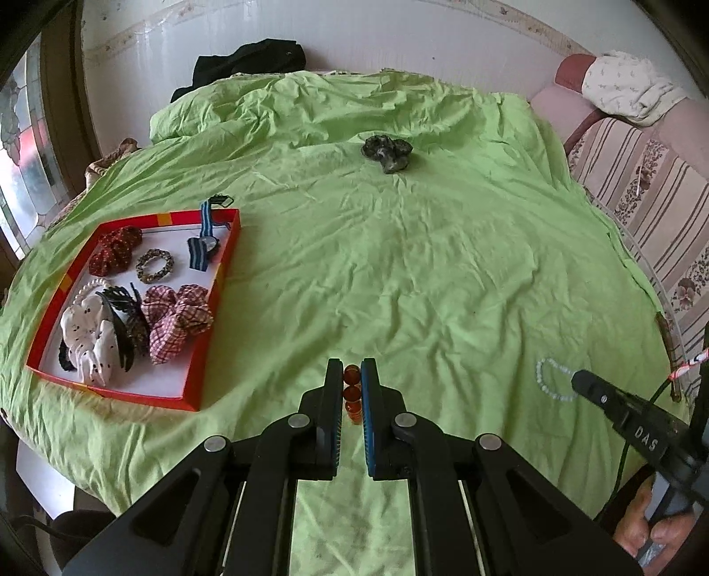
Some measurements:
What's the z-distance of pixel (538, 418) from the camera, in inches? 7.4 inches.
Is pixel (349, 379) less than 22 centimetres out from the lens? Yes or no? Yes.
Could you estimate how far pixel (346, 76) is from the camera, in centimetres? 48.9 centimetres.
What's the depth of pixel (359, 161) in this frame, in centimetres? 49.7 centimetres.
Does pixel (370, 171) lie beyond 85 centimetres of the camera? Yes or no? No.
